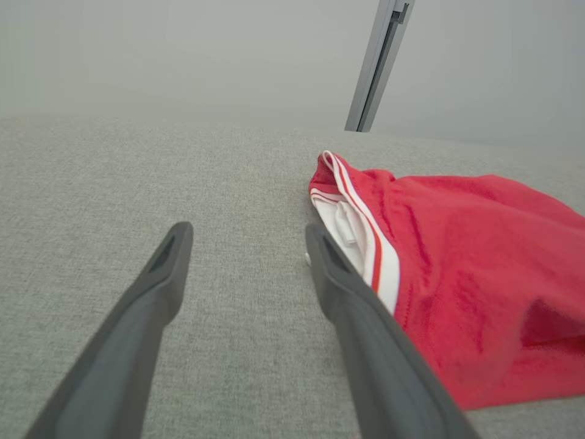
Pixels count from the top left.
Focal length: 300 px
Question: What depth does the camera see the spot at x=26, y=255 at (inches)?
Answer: roughly 7.0in

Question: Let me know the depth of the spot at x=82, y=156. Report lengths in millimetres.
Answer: roughly 274mm

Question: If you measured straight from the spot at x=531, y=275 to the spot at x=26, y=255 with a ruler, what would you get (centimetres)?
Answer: roughly 30.2cm

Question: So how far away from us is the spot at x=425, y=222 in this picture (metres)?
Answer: roughly 0.191m

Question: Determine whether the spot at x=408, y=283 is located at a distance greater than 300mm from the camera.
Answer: no

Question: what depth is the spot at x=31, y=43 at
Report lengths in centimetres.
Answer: roughly 56.4cm

